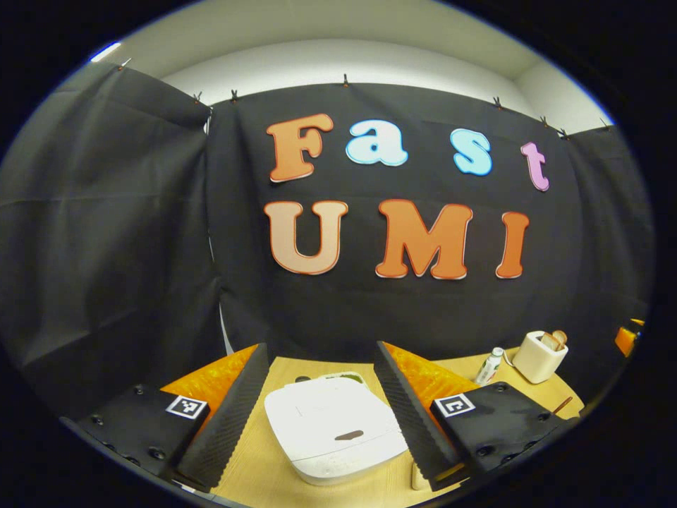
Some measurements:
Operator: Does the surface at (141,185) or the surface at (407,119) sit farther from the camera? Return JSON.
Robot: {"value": "surface at (407,119)"}
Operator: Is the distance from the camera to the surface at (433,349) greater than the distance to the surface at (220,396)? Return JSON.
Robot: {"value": true}
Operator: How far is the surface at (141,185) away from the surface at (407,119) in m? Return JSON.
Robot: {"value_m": 1.067}
